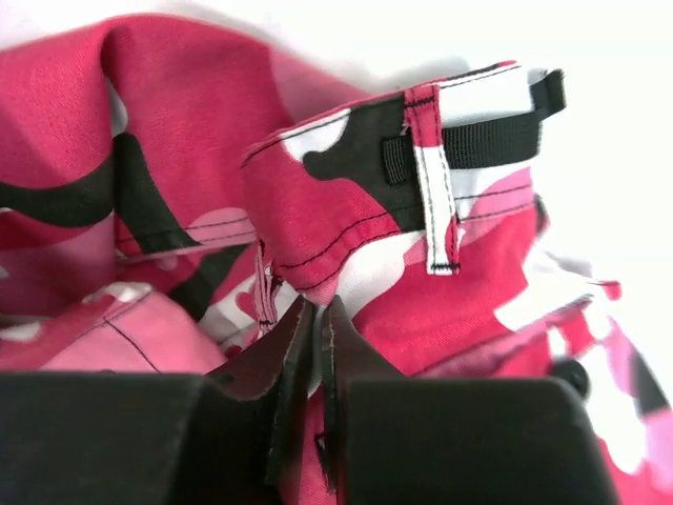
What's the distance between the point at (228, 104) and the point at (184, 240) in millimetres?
55 millimeters
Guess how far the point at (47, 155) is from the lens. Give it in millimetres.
129 millimeters
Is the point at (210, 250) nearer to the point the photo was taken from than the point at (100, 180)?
no
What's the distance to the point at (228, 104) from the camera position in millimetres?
146 millimeters
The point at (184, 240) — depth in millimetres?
163 millimeters
